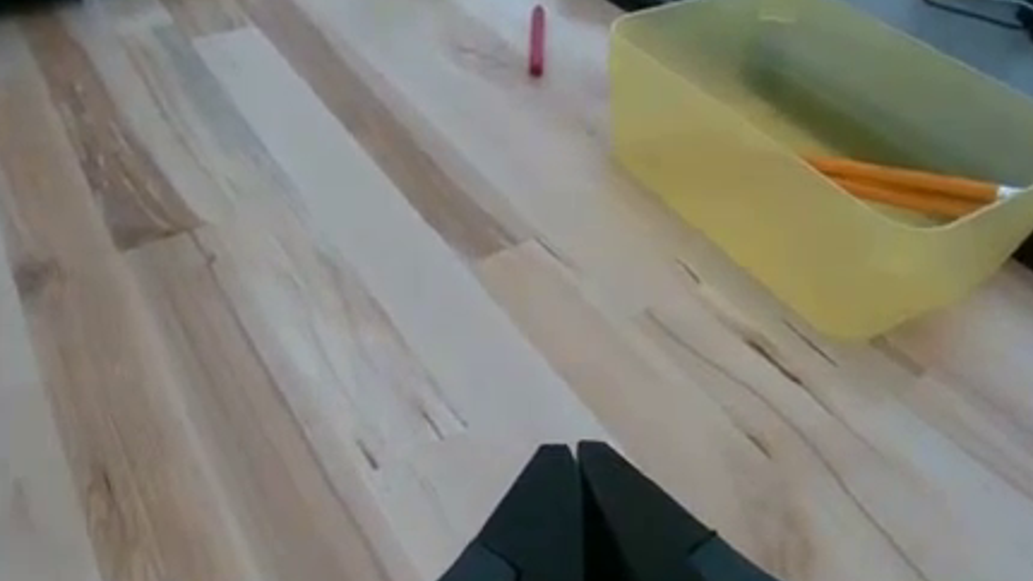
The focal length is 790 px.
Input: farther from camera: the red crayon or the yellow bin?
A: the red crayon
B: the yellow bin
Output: A
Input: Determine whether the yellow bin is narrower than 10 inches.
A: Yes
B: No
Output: A
